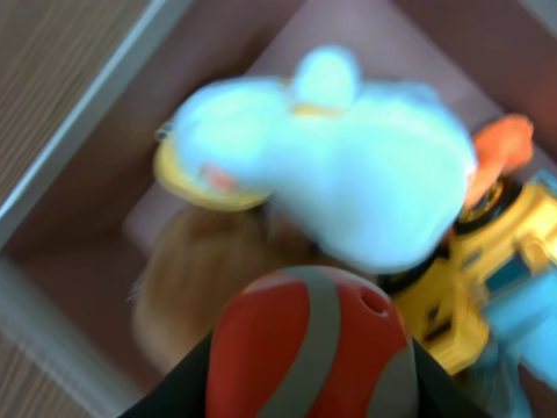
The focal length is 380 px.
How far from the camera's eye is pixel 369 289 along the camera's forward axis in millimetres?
79

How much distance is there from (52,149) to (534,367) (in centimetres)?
17.7

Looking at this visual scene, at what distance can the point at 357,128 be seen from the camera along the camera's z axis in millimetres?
127

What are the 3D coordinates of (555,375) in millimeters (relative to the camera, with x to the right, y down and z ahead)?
(92, 55, 115)

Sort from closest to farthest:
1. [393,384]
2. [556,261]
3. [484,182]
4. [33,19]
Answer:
[393,384] < [556,261] < [484,182] < [33,19]

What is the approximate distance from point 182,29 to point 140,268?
132 millimetres

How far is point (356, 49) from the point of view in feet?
0.616

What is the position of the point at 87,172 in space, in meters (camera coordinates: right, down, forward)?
(-0.076, -0.015, 0.158)

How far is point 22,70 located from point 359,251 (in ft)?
0.734

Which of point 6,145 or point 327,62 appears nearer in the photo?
point 327,62

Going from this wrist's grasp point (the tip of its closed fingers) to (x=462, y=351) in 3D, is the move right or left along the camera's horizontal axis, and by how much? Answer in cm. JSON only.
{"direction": "right", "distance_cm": 5.7}

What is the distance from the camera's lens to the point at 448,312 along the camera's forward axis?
13.6cm

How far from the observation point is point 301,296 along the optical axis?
7.3cm

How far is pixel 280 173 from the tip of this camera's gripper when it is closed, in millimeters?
64

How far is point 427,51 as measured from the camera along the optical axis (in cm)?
18.0

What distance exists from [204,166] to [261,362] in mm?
102

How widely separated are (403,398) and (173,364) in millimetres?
101

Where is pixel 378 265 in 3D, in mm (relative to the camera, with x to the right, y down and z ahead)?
(37, 21, 136)

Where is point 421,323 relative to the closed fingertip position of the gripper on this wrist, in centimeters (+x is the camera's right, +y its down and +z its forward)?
(4.9, 1.2, 5.1)

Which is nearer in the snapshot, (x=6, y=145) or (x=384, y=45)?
(x=384, y=45)

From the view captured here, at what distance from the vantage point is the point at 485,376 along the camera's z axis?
131mm

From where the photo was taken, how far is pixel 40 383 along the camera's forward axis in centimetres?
26.4

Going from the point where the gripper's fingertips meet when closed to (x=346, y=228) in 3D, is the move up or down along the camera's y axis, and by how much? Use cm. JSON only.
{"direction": "up", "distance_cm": 2.7}

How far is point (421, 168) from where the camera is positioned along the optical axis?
124 mm

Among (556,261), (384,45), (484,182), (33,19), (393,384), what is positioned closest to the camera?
(393,384)

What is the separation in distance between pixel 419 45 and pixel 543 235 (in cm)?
10.9

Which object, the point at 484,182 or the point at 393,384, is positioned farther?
the point at 484,182
